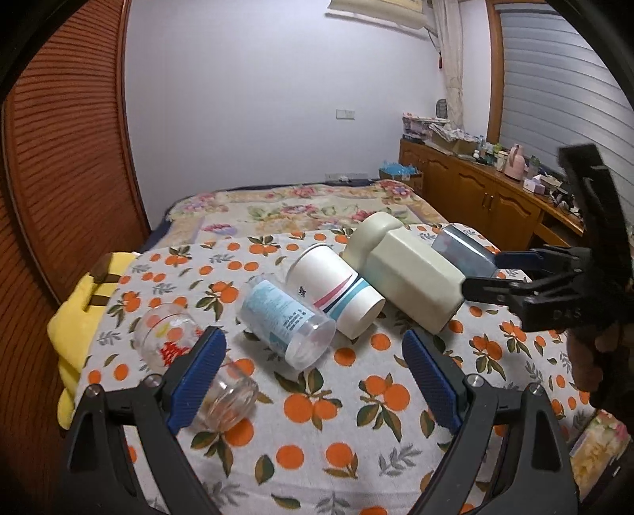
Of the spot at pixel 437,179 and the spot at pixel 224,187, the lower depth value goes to the spot at pixel 437,179.
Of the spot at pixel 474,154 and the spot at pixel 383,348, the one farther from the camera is the spot at pixel 474,154.
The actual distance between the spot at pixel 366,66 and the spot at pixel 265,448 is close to 2.4 m.
